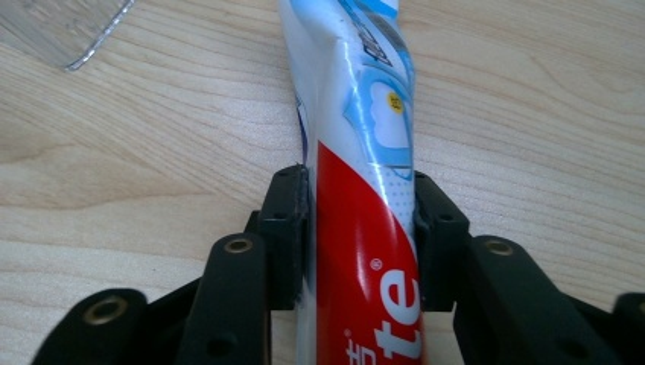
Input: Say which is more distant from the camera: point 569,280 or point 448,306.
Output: Point 569,280.
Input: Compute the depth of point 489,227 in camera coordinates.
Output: 115 mm.
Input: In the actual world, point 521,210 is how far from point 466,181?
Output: 21 mm.
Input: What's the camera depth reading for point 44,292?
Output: 106 mm.
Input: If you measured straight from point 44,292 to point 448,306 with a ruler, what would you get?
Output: 123 mm.
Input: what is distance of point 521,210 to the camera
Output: 117 mm.
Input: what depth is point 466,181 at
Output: 119 mm.
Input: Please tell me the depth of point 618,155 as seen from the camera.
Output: 123 mm.
